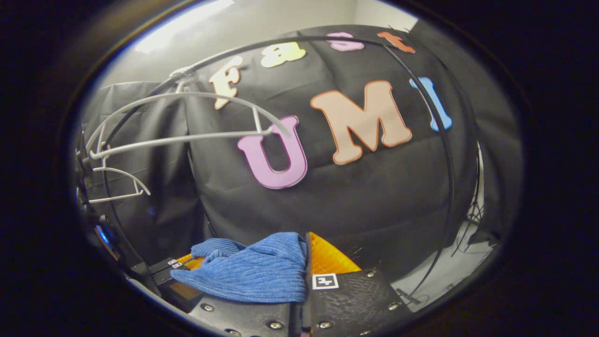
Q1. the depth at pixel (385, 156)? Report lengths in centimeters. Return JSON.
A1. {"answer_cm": 50.2}

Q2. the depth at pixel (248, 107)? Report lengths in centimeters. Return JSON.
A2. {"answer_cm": 58.4}

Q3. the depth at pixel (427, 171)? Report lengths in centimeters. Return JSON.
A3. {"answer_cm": 45.9}

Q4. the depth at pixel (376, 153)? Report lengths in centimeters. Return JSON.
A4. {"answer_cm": 50.8}

